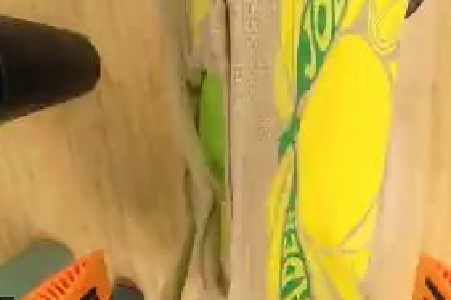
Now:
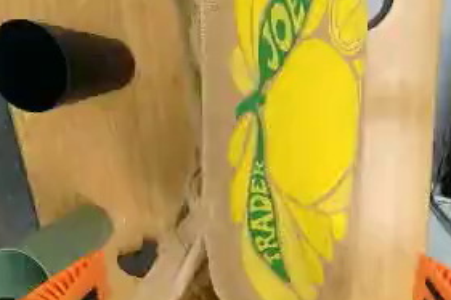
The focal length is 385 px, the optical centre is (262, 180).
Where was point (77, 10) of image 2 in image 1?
out of view
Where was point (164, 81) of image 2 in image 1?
[139, 85]
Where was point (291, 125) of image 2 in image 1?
[324, 153]
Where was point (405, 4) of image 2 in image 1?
out of view
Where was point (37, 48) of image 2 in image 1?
out of view
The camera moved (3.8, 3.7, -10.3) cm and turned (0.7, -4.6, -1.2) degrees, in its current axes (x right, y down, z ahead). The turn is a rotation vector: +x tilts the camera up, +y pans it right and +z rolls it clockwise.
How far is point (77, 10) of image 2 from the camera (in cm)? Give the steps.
In image 1: out of view, so can't triangulate
Depth ≈ 51.9 cm
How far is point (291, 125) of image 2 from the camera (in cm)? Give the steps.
In image 1: (324, 153)
Lens distortion: small
Without the rotation = (324, 153) rotated by (-0.7, 4.6, 1.2) degrees = (357, 159)
Shift in x = 357 − 291 = 66 px
Pixels from centre = 357 − 262 = 95 px
Depth = (focal length × move right − pixels from centre × move ahead) / shift = (385 × 3.8 − 95 × (-10.3)) / 66 = (1463 − (-978.5)) / 66 = 2441.5 / 66 = 37.0 cm
